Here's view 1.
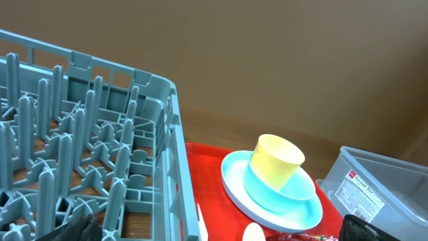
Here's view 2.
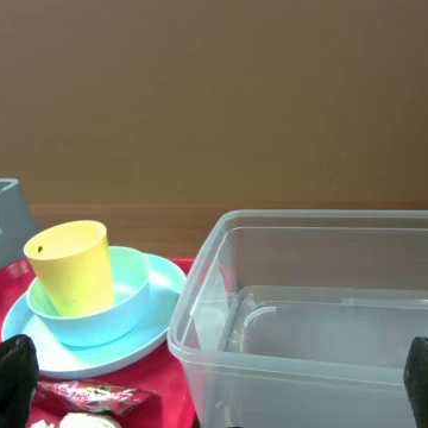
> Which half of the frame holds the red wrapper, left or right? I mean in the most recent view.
left
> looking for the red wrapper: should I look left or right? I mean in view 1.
right
